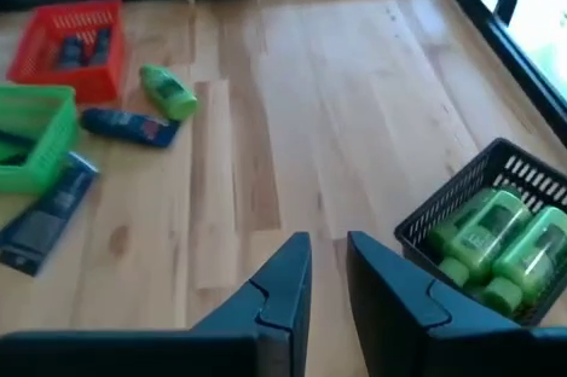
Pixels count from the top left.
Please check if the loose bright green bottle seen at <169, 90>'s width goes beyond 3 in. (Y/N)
N
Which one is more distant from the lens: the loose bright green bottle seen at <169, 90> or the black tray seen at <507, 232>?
The loose bright green bottle
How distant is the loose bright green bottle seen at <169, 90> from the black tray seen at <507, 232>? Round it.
Roughly 38 cm
